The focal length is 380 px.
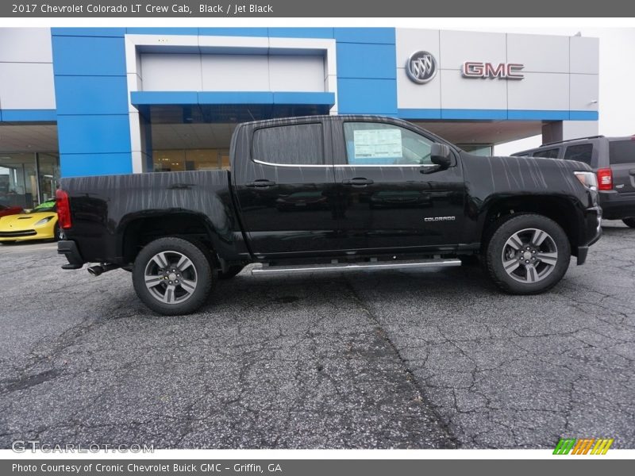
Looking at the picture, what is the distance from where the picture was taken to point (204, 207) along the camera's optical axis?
383 cm

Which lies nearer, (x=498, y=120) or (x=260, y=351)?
(x=260, y=351)

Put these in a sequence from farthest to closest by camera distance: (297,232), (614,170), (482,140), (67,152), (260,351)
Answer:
1. (482,140)
2. (67,152)
3. (614,170)
4. (297,232)
5. (260,351)

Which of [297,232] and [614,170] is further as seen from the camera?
[614,170]

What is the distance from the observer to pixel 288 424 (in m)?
2.09

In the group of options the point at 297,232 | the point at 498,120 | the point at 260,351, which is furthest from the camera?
the point at 498,120

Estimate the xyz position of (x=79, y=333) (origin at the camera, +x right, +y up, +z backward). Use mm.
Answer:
(-2236, -900, -3613)

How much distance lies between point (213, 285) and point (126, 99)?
10.4 m

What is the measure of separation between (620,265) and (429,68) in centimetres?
1064

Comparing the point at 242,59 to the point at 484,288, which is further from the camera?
the point at 242,59

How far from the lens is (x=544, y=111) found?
49.5ft

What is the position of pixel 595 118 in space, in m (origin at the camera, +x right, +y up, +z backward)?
(11.23, 4.82, -15.51)

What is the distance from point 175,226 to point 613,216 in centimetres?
783

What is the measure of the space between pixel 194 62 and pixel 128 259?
34.6 feet

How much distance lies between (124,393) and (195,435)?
29.8 inches

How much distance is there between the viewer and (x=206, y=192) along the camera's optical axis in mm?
3842

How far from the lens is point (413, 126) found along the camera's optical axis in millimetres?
4129

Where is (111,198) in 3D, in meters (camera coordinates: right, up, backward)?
(-2.04, 0.39, -3.80)

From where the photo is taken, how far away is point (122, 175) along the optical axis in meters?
3.84

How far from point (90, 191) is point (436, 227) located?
351 centimetres

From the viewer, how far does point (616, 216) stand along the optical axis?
730 centimetres

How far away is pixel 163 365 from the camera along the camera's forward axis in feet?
9.41

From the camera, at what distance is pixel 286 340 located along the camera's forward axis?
128 inches
